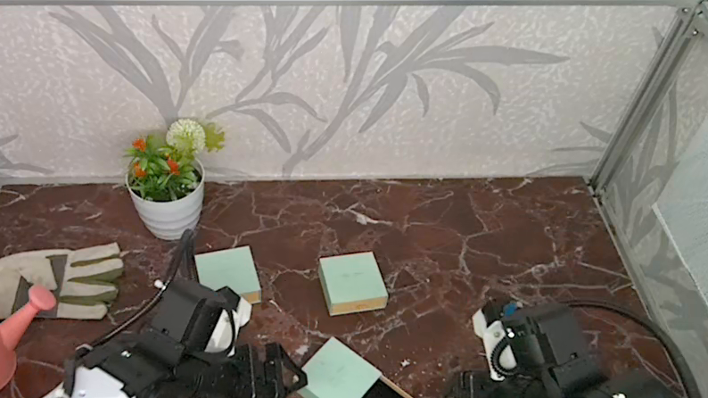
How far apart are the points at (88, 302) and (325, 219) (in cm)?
43.4
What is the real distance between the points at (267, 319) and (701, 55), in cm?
78.6
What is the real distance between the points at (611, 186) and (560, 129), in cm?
16.3
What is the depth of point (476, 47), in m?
1.063
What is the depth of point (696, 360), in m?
1.019
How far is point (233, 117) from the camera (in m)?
1.169
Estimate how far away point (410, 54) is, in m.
1.079
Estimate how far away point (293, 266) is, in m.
1.105
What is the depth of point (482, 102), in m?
1.150
